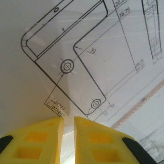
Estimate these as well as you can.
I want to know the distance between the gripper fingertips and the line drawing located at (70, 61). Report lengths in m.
About 0.046m.
